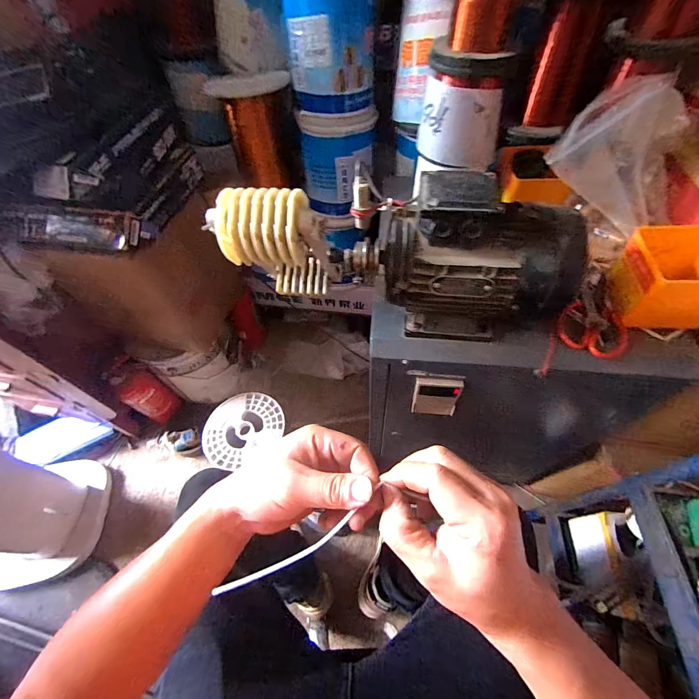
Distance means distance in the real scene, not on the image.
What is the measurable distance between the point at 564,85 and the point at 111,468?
4.644 feet

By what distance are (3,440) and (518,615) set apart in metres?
1.406

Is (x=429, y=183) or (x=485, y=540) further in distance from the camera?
(x=429, y=183)

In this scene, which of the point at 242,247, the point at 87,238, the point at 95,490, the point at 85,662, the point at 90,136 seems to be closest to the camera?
the point at 85,662

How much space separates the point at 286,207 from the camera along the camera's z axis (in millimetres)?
329

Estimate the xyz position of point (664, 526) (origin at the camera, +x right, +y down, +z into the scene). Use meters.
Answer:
(0.470, 0.264, 0.487)

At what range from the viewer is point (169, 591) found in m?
0.251

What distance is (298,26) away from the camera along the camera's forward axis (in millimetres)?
565

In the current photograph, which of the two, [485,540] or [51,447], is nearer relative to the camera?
[485,540]

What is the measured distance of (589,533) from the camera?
2.217 ft

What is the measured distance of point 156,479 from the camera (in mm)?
967

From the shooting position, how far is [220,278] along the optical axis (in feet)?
2.941

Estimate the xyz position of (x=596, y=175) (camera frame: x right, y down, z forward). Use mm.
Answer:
(359, -253, 472)

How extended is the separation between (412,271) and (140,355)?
78.2cm

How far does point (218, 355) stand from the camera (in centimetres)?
97.6

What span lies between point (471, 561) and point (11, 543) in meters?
1.054

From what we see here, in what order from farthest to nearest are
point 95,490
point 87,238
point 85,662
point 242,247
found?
point 95,490
point 87,238
point 242,247
point 85,662

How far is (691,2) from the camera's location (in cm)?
37.6

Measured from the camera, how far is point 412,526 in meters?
0.211

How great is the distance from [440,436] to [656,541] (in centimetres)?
51.3

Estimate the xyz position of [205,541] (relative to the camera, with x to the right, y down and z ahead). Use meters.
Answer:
(-0.107, 0.143, 0.242)

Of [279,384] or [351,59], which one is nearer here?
[351,59]

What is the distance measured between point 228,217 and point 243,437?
599 millimetres
